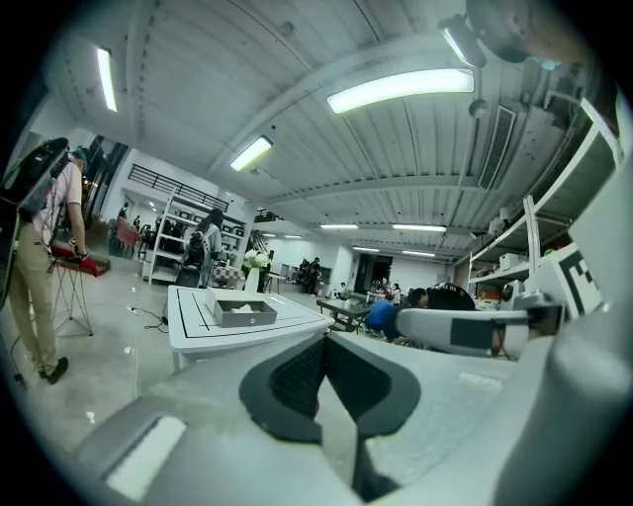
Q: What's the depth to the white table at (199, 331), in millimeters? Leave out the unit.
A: 359
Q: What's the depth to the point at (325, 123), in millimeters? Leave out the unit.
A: 1501
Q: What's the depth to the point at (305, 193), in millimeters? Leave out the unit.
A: 3341
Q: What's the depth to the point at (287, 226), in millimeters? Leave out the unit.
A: 4810
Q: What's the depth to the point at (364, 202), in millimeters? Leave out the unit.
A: 3207
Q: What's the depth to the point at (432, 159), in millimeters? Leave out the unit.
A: 1548
